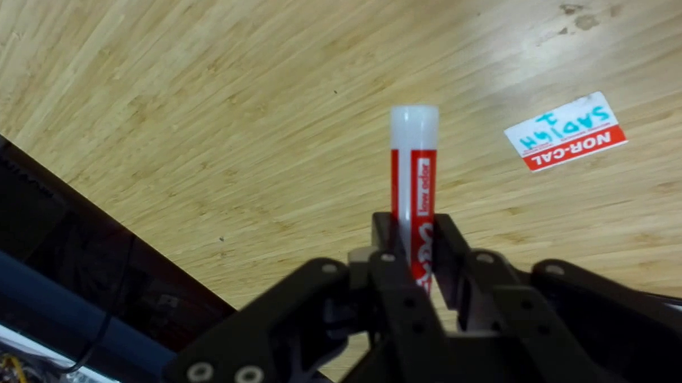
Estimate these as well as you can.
Compute the depth of the marker at pixel (414, 173) in camera coordinates. Round it. Spell it out. Fifteen centimetres
Estimate how far from the lens the point at (252, 143) is. Round it. Spell it out. Thirty-one centimetres
How far is the point at (18, 235) from me, looking through this camera? Round it. Spell it out. Ninety-two centimetres
